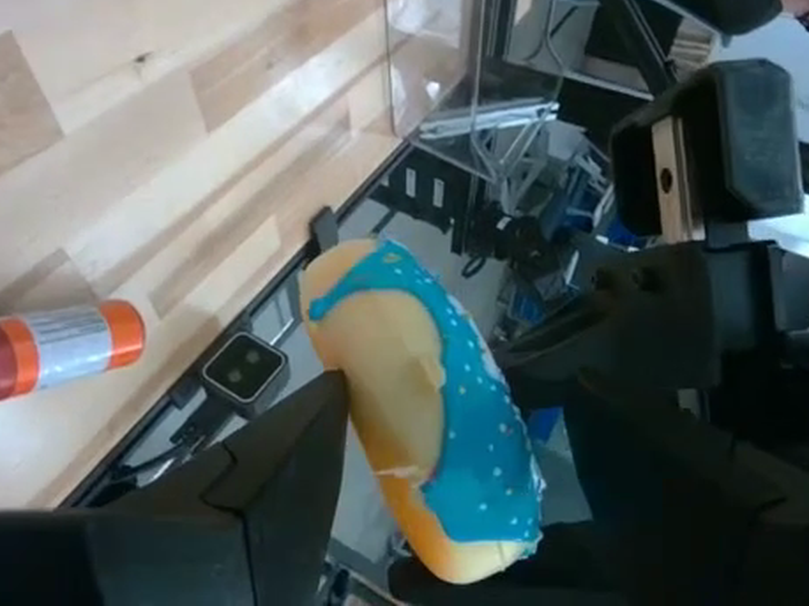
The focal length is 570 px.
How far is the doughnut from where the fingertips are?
11 millimetres, roughly.
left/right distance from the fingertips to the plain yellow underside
Close to 14 millimetres left.
